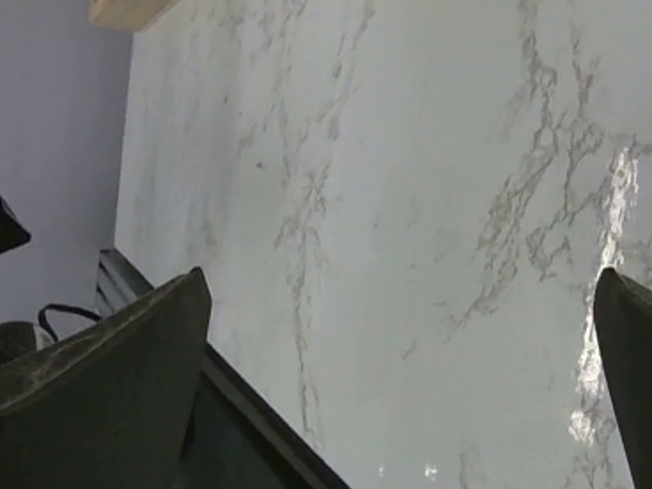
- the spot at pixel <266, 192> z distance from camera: 17 inches.
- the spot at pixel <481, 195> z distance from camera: 10 inches.
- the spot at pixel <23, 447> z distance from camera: 3 inches.
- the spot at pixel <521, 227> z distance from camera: 9 inches.
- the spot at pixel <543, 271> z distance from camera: 9 inches.
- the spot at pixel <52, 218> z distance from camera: 34 inches.
